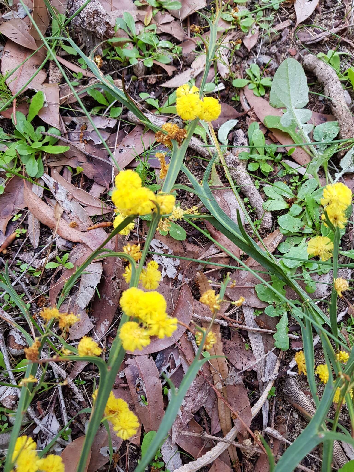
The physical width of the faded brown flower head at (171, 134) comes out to 16 mm.
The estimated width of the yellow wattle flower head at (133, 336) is 12 mm.
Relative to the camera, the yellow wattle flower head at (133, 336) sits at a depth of 133 mm.
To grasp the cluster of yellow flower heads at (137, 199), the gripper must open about 25 mm.
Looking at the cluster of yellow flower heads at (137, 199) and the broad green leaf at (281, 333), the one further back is the broad green leaf.
